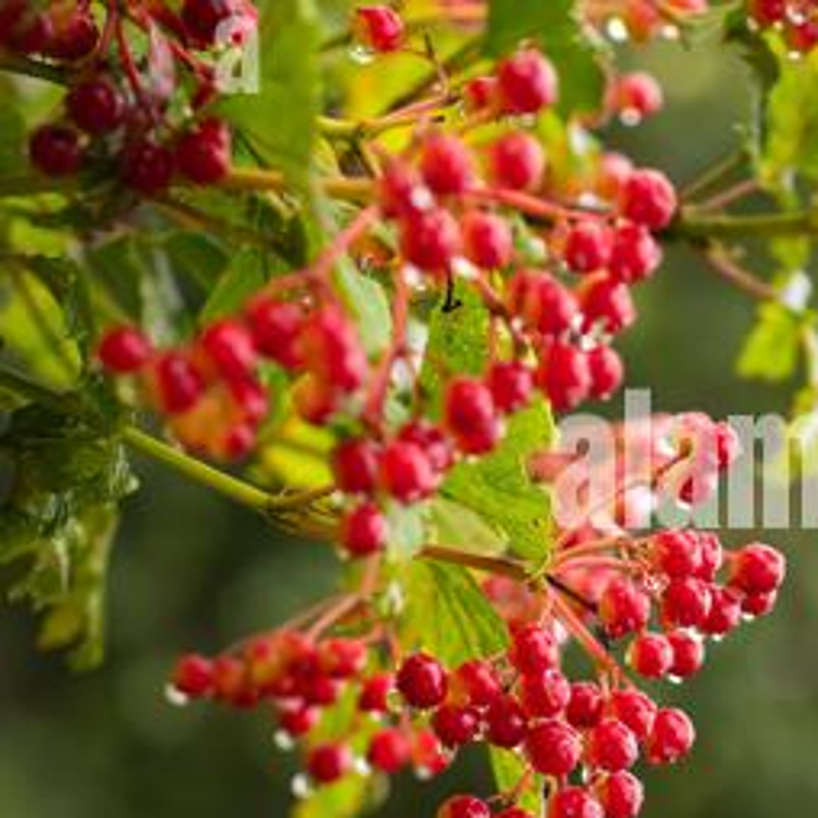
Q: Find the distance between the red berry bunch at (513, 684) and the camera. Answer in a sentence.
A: Along the camera's viewing axis, the red berry bunch at (513, 684) is 0.449 meters out.
